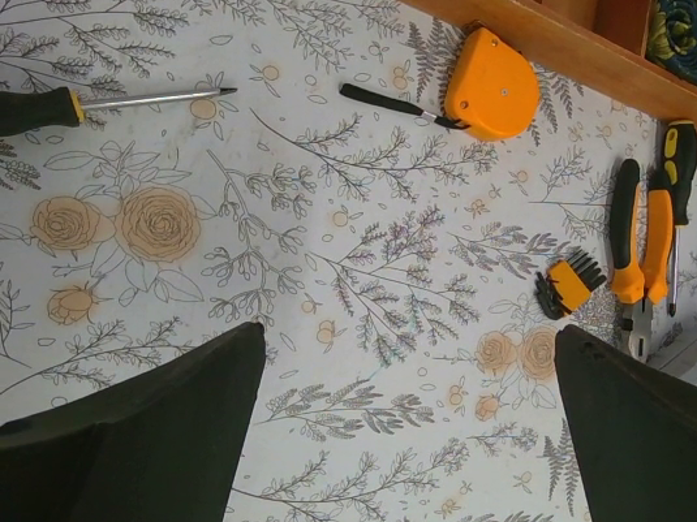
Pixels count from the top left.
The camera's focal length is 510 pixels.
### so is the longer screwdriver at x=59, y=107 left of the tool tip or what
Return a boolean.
True

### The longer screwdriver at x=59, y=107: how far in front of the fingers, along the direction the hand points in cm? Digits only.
12.1

